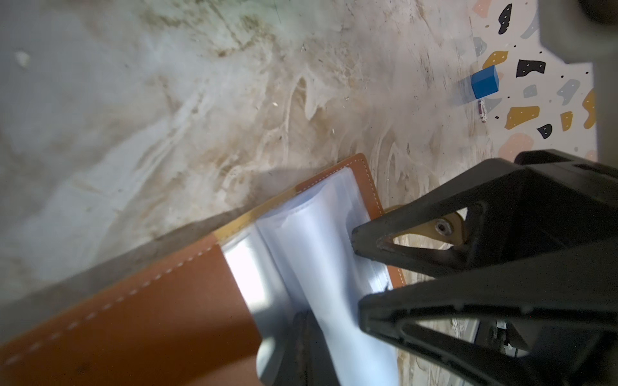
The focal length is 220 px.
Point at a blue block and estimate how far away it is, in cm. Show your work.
Position in the image: (486, 81)
Edge pixels: (480, 71), (490, 94)
Span in the image = √((490 - 480)² + (94 - 71)²) = 25 px
Physical span ≈ 4.0 cm
Distance from the camera = focal length · physical span / span in the image = 220 · 4.0 / 25 = 35.2 cm
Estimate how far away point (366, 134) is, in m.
0.151
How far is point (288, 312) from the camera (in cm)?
9.2
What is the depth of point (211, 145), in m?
0.083
